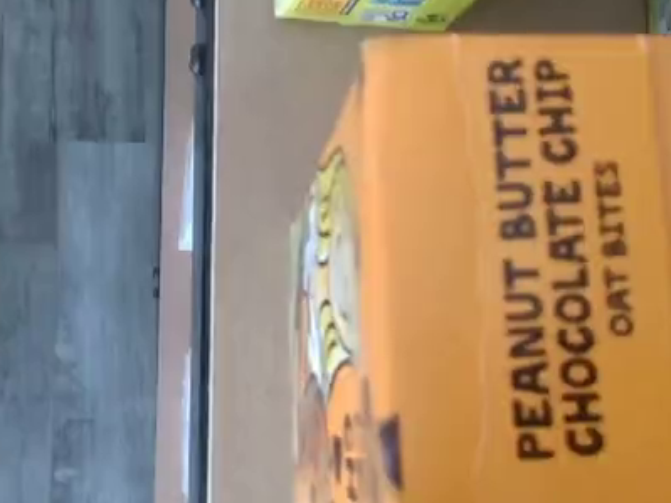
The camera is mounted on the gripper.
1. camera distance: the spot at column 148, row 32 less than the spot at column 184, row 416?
nope
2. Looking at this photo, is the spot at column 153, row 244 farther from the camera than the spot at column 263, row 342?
yep
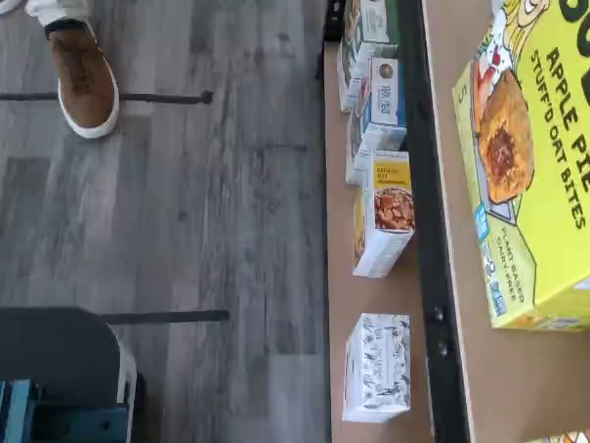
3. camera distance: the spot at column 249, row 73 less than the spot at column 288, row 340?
nope
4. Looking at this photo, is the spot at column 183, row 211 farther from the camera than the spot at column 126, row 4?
nope
